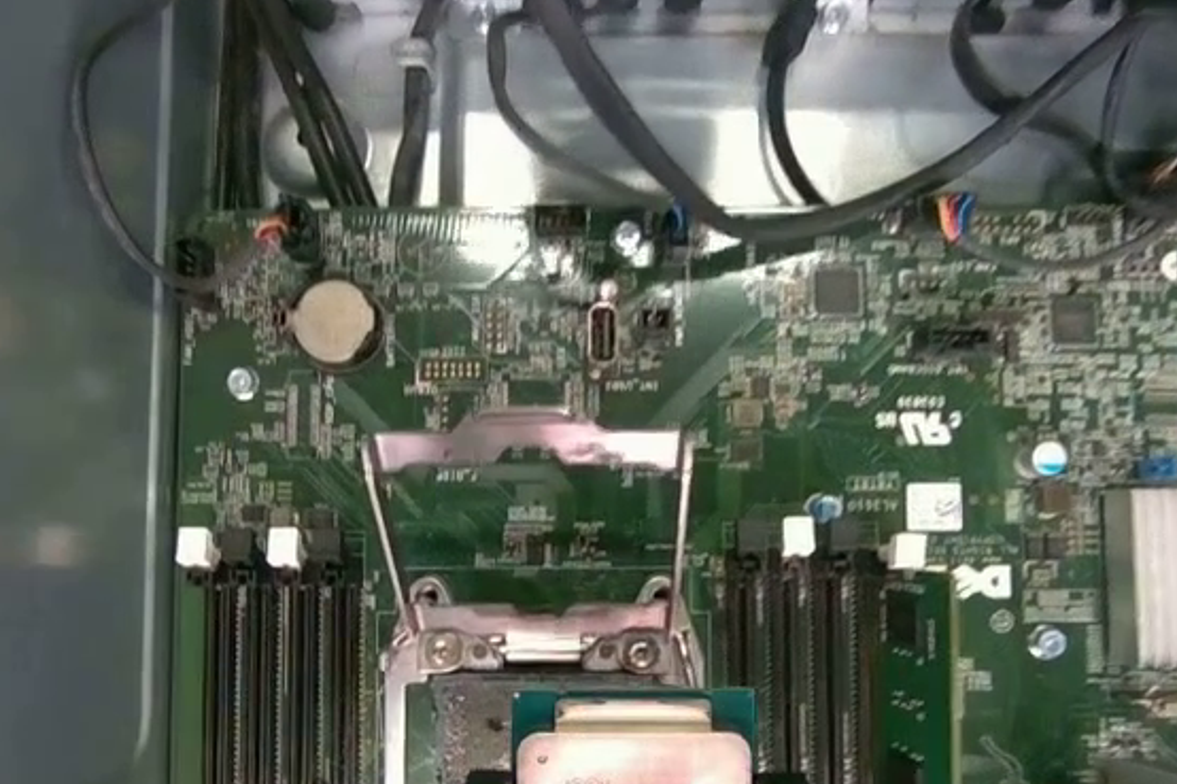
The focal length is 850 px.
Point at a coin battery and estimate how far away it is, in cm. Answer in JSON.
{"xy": [340, 324], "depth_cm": 20.2}
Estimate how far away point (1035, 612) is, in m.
0.20
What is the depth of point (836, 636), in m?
0.20
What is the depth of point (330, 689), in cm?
20.0
